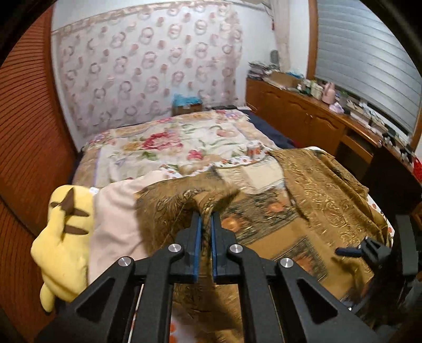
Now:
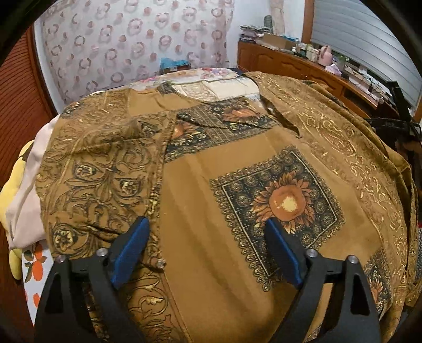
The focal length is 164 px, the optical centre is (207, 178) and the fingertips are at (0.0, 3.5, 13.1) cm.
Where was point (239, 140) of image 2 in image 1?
[274, 231]
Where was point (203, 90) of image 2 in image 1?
[243, 179]
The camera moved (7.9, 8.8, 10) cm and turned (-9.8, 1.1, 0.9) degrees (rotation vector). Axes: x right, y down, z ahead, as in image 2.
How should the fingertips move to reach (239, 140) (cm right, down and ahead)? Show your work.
In image 1: (274, 231)
Lens distortion: too large to triangulate
Estimated depth: about 17.1 cm
Right of the camera: about 3.5 cm
Down from the camera: about -4.0 cm
Offset = (right, down, depth) - fingertips = (3.5, -4.0, 17.1) - (0.0, 3.5, 13.1) = (3.5, -7.5, 4.0) cm
Is that point where the fingertips would close? no
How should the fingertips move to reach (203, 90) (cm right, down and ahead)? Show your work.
In image 1: (243, 179)
Lens distortion: too large to triangulate
Estimated depth: about 24.8 cm
Right of the camera: about -0.6 cm
Down from the camera: about -14.6 cm
Offset = (right, down, depth) - fingertips = (-0.6, -14.6, 24.8) - (0.0, 3.5, 13.1) = (-0.6, -18.1, 11.7) cm
Is that point where the fingertips would close? no
